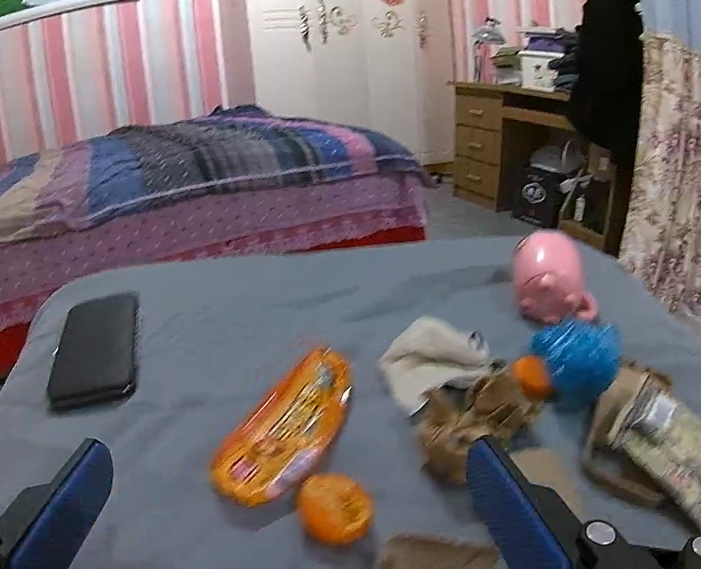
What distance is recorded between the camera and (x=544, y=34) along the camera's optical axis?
6.618 feet

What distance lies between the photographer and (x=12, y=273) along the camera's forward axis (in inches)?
34.13

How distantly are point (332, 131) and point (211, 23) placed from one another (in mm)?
2004

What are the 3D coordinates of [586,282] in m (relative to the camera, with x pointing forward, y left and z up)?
(0.473, -0.289, 0.008)

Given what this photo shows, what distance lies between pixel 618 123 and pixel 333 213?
4.155 ft

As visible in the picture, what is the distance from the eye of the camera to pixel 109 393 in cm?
29.0

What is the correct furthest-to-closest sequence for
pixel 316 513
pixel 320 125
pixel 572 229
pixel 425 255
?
pixel 572 229
pixel 320 125
pixel 425 255
pixel 316 513

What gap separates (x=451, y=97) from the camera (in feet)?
10.05

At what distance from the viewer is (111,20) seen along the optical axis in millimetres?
2186

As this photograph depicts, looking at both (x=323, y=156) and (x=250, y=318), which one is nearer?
(x=250, y=318)

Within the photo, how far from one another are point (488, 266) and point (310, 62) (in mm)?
2422

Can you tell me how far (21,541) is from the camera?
49 mm

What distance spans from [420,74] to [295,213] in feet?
7.23

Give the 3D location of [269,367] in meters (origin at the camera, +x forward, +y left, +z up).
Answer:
(0.335, 0.063, -0.065)

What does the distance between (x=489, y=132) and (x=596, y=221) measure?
79.0 cm

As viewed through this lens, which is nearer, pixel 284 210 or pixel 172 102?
pixel 284 210

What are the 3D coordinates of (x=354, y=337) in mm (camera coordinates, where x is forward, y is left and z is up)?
(372, -3, -45)

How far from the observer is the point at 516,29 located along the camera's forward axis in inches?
86.91

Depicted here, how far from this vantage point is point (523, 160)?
2333mm

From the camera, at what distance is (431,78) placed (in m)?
2.92

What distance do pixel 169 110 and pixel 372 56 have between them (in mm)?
1436

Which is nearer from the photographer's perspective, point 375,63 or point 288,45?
point 288,45

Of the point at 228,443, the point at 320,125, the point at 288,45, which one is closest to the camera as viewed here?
the point at 228,443
